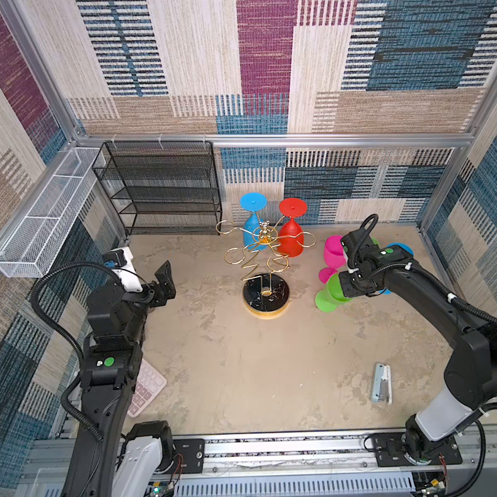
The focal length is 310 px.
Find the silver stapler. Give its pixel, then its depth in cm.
(382, 375), 84.6 cm
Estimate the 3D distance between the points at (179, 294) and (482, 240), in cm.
95.5
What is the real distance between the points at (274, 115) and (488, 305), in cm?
84.3
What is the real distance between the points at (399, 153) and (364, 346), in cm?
63.2
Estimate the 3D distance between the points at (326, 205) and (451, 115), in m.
0.467
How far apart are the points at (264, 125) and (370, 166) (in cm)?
39.8
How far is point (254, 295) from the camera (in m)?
1.010
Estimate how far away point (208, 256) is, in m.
1.151
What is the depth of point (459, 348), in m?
0.466
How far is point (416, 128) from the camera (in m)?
0.961
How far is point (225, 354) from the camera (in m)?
0.919
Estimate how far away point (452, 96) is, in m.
0.886
